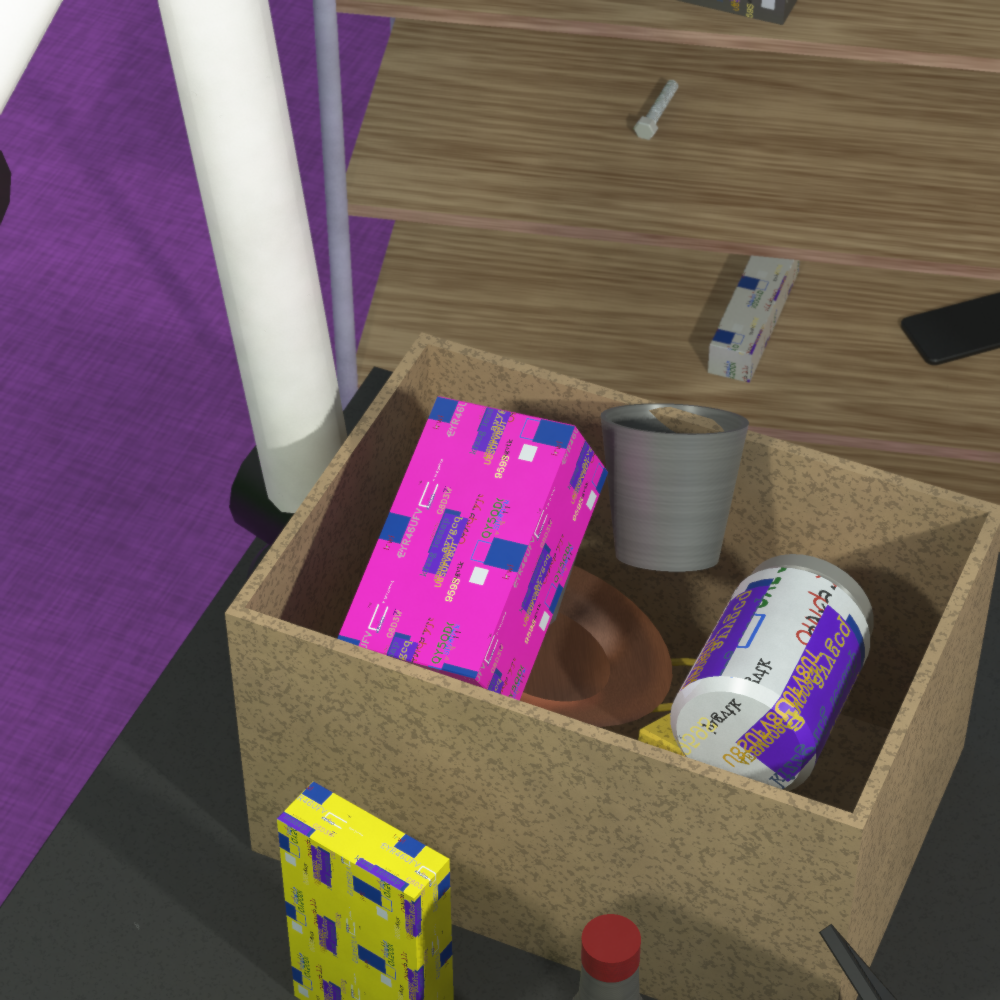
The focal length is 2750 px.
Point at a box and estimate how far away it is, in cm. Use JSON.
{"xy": [477, 545], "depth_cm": 155.5}
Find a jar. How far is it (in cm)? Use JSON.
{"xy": [775, 671], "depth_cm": 153.0}
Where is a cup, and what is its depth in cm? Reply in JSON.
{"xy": [670, 485], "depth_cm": 160.5}
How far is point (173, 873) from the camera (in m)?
1.702
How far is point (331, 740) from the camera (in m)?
1.598
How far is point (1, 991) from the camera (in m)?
1.642
